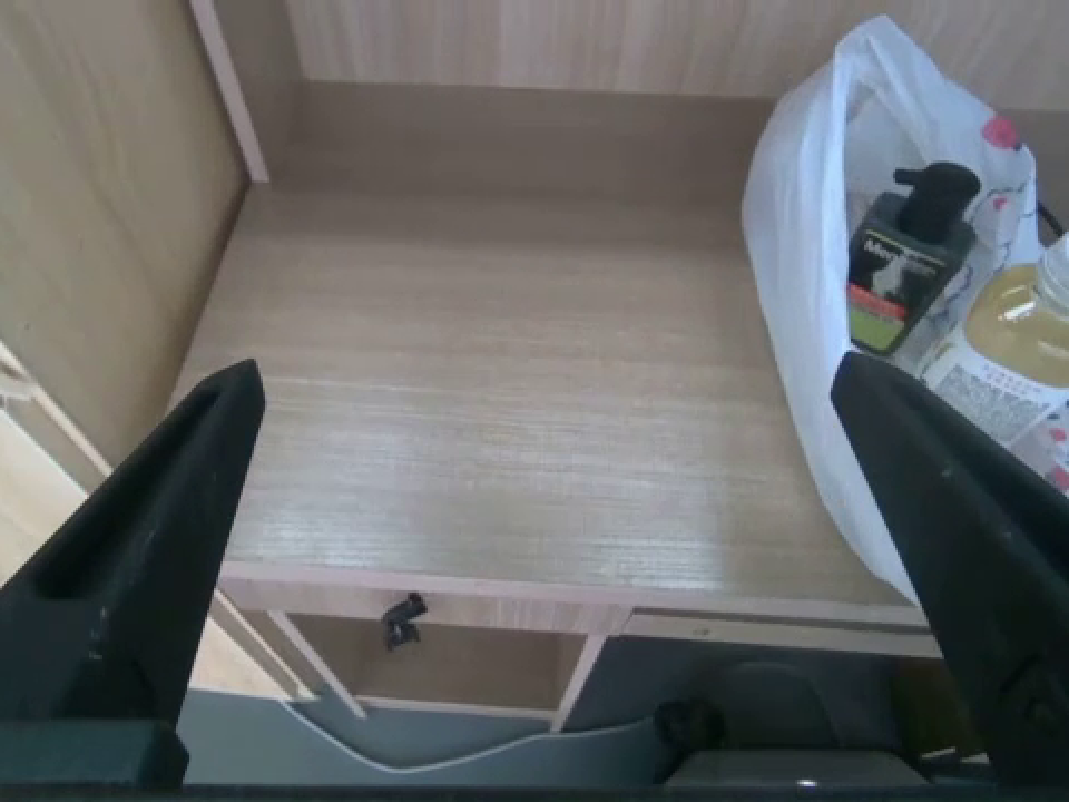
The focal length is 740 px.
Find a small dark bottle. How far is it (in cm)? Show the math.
Pixel: (914, 237)
Edge pixels: (860, 224), (948, 280)
Size in the image = sqrt((948 - 860)^2 + (280 - 224)^2) = 104 px
Actual size ≈ 6.2 cm
Distance = focal length * actual size / size in the image = 740 * 6.2 / 104 = 44.1 cm
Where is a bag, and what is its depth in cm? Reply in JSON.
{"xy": [874, 119], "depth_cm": 50.1}
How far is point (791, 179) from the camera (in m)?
0.45
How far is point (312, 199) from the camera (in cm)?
59.8
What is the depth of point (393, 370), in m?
0.51
